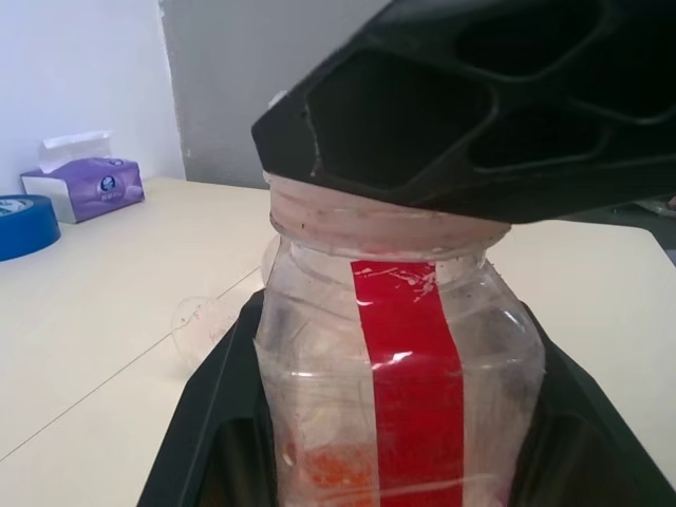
[request] Please report the distance between the lens and point 155,383. Tell me briefly.
[reply] Somewhere near 27.6 centimetres.
[request] Which one is deeper in the image, the little orange-red drink seen at 336,467 or point 96,414? Answer in a sentence.
[reply] It would be point 96,414.
[request] Depth reading at point 148,170? Tell me briefly.
[reply] About 77.1 centimetres.
[request] Estimate depth: point 424,230. Answer in a sentence.
[reply] The depth is 5.9 centimetres.
